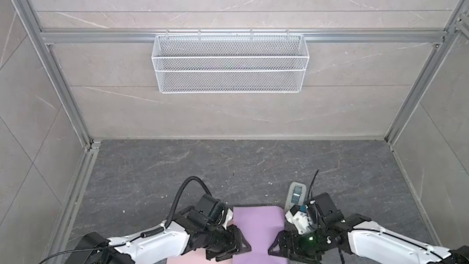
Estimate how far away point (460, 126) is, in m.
0.932
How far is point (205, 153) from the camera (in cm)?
119.1
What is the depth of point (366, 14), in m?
0.899
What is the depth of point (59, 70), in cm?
101.5
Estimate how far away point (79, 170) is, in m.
1.205
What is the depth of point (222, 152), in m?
1.194
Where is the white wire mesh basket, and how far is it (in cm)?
(178, 69), 95.2 cm
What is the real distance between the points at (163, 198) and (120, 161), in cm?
23.8
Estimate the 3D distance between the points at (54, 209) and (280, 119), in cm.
85.3
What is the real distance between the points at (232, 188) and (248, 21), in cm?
52.2
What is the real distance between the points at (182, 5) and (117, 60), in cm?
28.0
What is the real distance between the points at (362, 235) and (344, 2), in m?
0.642
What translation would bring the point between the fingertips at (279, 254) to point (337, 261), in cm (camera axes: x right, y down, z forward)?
10.8, -2.4, -14.2
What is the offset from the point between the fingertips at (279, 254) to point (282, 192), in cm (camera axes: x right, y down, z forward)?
4.2, -15.6, 19.1
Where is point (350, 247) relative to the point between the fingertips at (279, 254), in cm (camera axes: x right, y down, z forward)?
10.4, -7.8, -23.0
